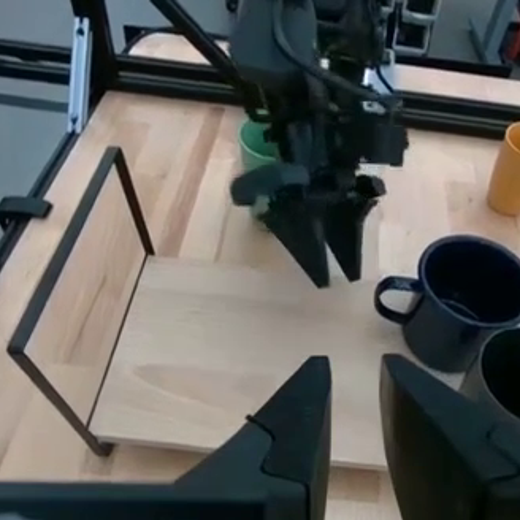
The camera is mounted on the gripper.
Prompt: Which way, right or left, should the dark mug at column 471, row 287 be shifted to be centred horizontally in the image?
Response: left

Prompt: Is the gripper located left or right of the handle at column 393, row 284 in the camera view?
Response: left

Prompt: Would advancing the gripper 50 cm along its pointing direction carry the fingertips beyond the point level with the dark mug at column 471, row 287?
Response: yes

